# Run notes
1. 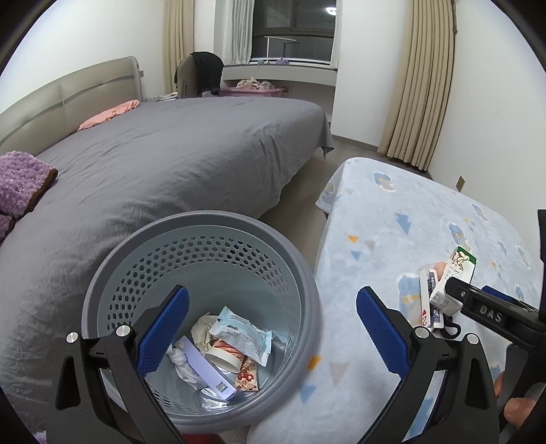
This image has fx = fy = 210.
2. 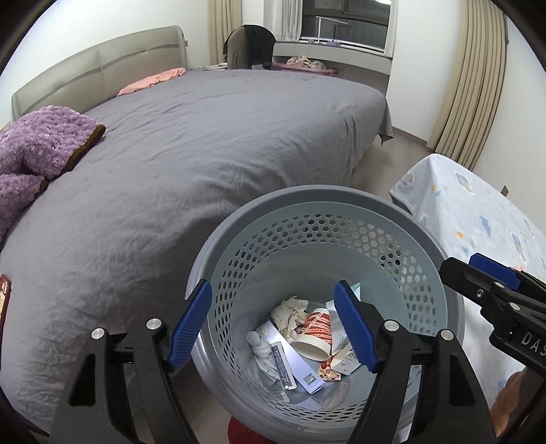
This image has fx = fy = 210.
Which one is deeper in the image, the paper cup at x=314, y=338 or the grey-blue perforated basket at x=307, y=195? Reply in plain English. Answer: The paper cup lies farther out.
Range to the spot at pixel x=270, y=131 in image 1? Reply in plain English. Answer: About 62.5 cm.
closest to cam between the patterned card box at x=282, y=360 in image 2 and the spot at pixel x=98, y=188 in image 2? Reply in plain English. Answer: It looks like the spot at pixel x=98, y=188 in image 2 is nearer.
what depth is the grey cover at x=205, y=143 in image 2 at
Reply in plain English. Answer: Maybe 29.9 cm.
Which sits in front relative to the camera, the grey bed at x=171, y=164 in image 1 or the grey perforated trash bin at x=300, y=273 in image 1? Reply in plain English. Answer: The grey perforated trash bin is the nearer one.
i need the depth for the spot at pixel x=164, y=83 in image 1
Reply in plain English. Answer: Close to 202.8 cm.
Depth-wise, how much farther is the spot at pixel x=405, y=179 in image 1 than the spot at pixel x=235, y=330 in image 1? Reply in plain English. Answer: 12.8 cm more distance.
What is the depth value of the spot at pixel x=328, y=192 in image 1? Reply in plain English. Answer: 58.2 cm from the camera.
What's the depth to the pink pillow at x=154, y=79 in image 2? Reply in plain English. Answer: 126.4 cm.
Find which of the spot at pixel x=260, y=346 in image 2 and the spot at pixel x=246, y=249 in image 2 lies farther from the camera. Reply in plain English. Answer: Looks like the spot at pixel x=260, y=346 in image 2.
